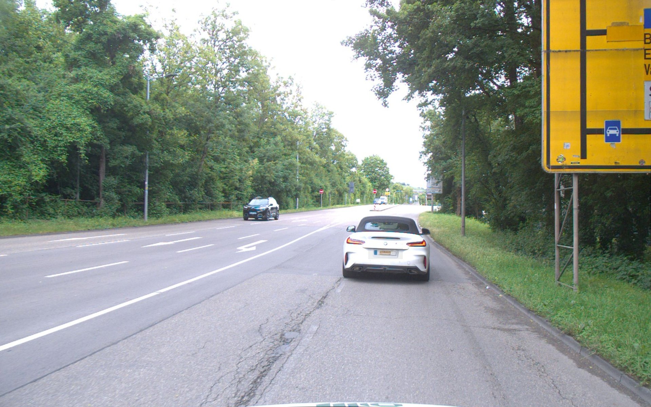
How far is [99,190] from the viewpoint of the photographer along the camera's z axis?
93.5 feet

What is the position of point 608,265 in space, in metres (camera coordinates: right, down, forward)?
(5.97, 1.34, 11.79)

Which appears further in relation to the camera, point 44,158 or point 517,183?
point 44,158

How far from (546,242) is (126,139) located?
2222 centimetres

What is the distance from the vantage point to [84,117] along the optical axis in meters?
23.6

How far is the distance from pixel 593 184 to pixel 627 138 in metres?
4.27

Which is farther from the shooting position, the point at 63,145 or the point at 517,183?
the point at 63,145

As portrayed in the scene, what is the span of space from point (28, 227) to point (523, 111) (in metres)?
18.3

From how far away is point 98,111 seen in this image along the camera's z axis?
26.2m

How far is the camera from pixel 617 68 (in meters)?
9.32

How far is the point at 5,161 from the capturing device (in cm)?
2092

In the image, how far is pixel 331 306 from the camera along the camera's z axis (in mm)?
8420

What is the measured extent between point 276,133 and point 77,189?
35.8 meters

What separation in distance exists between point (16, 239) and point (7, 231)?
2.67 ft

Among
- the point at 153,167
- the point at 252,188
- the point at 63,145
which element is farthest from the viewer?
the point at 252,188

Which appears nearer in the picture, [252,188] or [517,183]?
[517,183]

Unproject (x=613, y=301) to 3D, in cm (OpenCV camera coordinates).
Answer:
(380, 129, 737)

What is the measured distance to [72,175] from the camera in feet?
84.7

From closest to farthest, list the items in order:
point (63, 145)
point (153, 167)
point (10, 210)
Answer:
point (10, 210) < point (63, 145) < point (153, 167)

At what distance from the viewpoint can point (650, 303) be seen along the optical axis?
24.0 ft

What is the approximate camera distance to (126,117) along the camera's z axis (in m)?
28.0

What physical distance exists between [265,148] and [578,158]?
49.3 meters

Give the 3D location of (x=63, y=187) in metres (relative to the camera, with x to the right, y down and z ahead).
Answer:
(-12.79, -0.58, 26.18)
